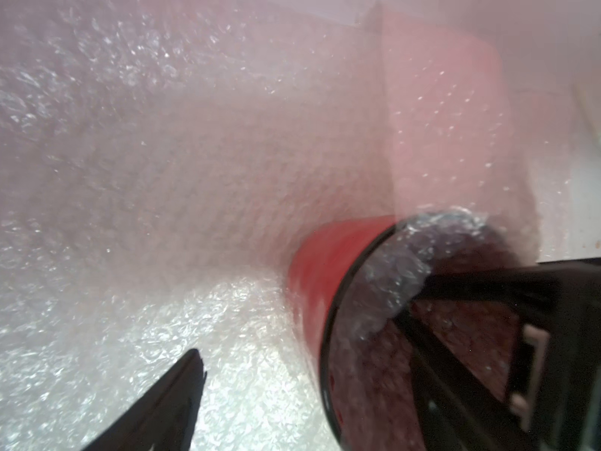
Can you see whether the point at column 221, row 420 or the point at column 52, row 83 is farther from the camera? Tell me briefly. Looks like the point at column 221, row 420.
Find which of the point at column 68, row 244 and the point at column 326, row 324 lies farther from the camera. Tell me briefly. The point at column 68, row 244.
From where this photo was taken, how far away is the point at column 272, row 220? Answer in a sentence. The point at column 272, row 220 sits about 15.8 centimetres away.
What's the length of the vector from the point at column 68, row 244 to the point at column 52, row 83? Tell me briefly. About 7.8 centimetres, straight-line.
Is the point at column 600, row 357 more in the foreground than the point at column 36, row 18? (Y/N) Y
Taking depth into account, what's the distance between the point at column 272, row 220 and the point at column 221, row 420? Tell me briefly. About 11.7 centimetres, straight-line.
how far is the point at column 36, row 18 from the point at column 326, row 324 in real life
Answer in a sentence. It's about 19.7 centimetres.
